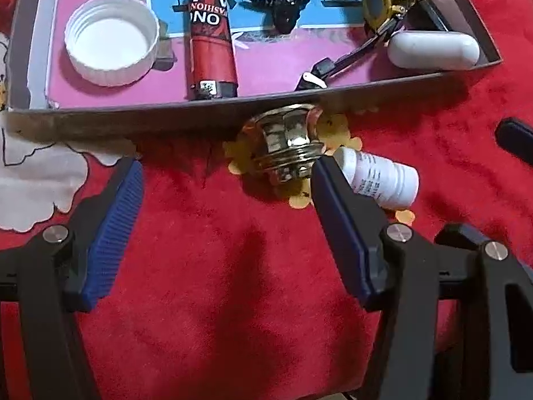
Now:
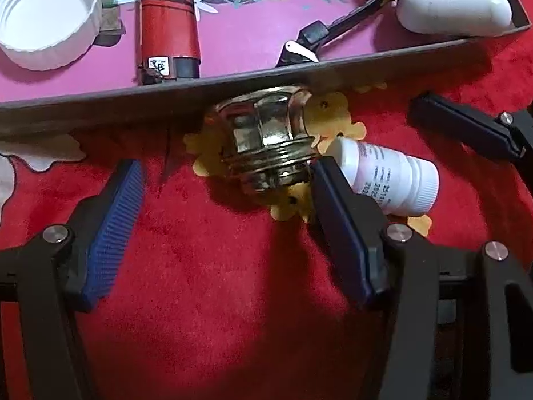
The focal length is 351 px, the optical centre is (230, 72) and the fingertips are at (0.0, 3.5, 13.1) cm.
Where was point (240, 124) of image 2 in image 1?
[271, 131]
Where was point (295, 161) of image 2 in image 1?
[310, 159]
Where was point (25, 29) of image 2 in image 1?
[96, 52]
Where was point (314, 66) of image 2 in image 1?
[324, 91]
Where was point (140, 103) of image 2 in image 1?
[190, 114]
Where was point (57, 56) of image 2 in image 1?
[125, 76]
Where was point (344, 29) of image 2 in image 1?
[346, 64]
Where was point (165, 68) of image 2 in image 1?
[213, 90]
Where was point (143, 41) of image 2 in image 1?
[194, 68]
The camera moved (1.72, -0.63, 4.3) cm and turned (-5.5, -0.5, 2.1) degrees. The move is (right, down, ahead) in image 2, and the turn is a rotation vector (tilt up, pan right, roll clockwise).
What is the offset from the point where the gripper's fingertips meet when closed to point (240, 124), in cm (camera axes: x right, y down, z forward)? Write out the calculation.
In image 1: (271, 131)
Lens distortion: small
With the camera's turn undone = (271, 131) rotated by (5.5, 0.5, -2.1) degrees = (275, 95)
Shift in x = 275 - 240 = 35 px
Pixels from centre = 275 - 230 = 45 px
Depth = (focal length × move right - pixels from centre × move ahead) / shift = (351 × 1.72 - 45 × 4.3) / 35 = (603.72 - 193.5) / 35 = 410.22 / 35 = 11.7 cm
Right of the camera = (x - centre x) × depth / focal length = (240 - 230) × 11.7 / 351 = 0.3 cm
Down from the camera = (y - centre y) × depth / focal length = (124 - 72) × 11.7 / 351 = 1.7 cm
From the fingertips = (right, down, depth) - fingertips = (0.3, 1.7, 11.7) - (0.0, 3.5, 13.1) = (0.3, -1.8, -1.4) cm
Would closing now pinch that exact spot? no
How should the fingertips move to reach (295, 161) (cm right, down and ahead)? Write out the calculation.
In image 1: (310, 159)
Lens distortion: small
With the camera's turn undone = (310, 159) rotated by (5.5, 0.5, -2.1) degrees = (314, 121)
Shift in y = 121 - 161 = -40 px
Pixels from centre = 121 - 72 = 49 px
Depth = (focal length × move down - pixels from centre × move ahead) / shift = (351 × (-0.63) - 49 × 4.3) / (-40) = (-221.13 - 210.7) / (-40) = -431.83 / (-40) = 10.8 cm
Right of the camera = (x - centre x) × depth / focal length = (295 - 230) × 10.8 / 351 = 2.0 cm
Down from the camera = (y - centre y) × depth / focal length = (161 - 72) × 10.8 / 351 = 2.7 cm
From the fingertips = (right, down, depth) - fingertips = (2.0, 2.7, 10.8) - (0.0, 3.5, 13.1) = (2.0, -0.8, -2.3) cm
Would closing now pinch that exact spot? maybe
